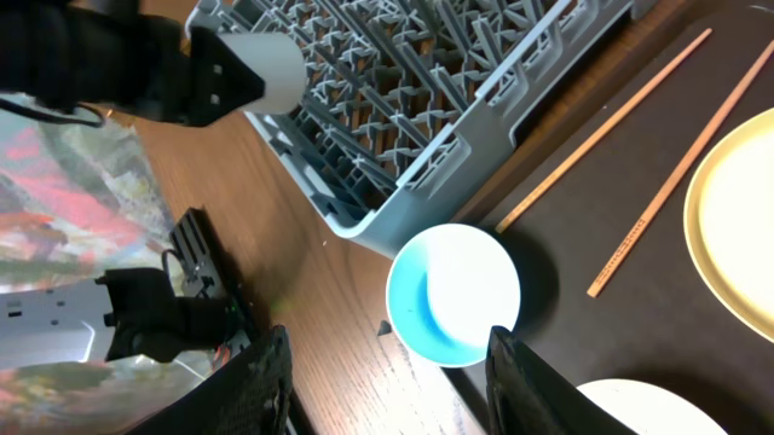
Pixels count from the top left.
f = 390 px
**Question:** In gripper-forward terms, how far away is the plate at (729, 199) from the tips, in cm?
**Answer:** around 19.5 centimetres

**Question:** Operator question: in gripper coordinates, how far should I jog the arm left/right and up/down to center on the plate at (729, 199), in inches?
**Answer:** 10.0 inches right; 1.4 inches down

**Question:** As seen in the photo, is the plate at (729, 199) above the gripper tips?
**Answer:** yes

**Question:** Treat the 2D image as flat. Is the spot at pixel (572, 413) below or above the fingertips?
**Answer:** below

